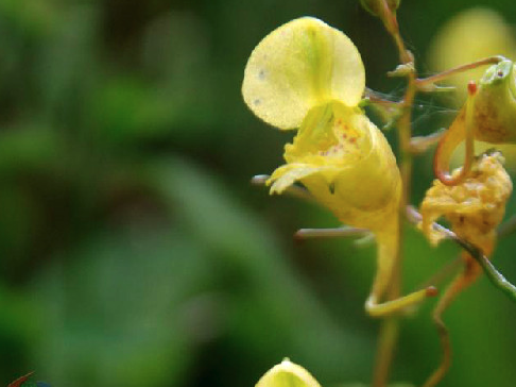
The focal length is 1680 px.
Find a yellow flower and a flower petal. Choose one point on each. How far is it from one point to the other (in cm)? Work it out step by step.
Yellow flower: pixel (327, 132), depth ≈ 16.8 cm
Flower petal: pixel (302, 72), depth ≈ 16.4 cm
Gap across the image ≈ 0.6 cm
Depth gap = 16.8 − 16.4 = 0.4 cm
Total distance = √(gap across the image² + depth gap²) = √(0.6² + 0.4²) = 0.7 cm
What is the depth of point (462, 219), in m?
0.16
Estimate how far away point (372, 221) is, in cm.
16.5
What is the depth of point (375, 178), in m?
0.16
